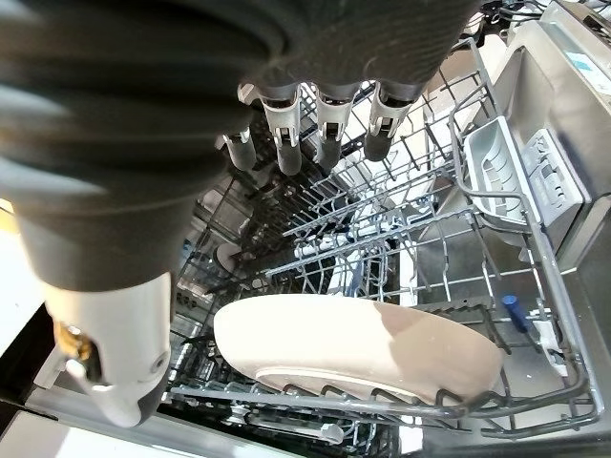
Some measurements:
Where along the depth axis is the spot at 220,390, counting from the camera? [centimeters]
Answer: Approximately 23.7 cm.
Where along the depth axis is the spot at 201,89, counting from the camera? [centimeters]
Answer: 5.0 cm.
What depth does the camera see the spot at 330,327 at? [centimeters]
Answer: 14.1 cm, roughly.
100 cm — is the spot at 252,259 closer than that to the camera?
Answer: yes
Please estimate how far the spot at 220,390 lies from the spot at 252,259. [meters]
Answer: I'd say 0.329 m.
